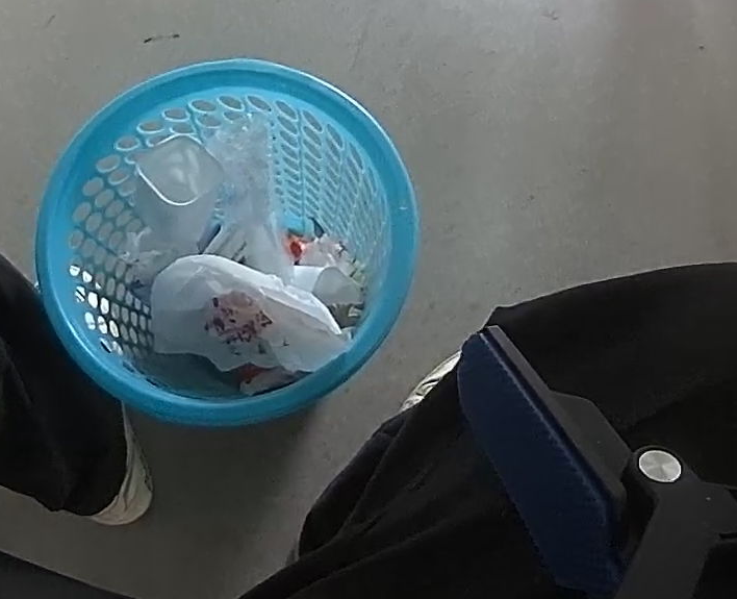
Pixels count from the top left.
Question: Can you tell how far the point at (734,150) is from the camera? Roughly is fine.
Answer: 0.71 m, roughly.

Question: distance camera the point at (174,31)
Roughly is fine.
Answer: Roughly 0.72 m from the viewpoint.

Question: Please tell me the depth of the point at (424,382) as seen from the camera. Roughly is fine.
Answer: I'd say 0.60 m.

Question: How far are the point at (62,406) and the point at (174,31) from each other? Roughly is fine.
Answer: Straight line: 0.51 m.

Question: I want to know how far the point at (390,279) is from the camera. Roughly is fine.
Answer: Estimated at 0.41 m.

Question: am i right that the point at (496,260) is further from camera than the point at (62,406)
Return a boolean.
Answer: true

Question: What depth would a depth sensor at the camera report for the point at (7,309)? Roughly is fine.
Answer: 0.39 m from the camera.

